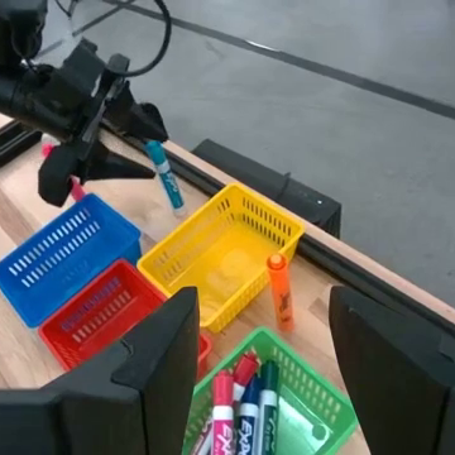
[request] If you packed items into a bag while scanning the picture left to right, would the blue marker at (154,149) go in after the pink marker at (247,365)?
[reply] no
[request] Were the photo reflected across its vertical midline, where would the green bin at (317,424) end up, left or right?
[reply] left
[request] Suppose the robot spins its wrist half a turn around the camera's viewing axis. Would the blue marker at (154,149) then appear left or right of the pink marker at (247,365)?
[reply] right
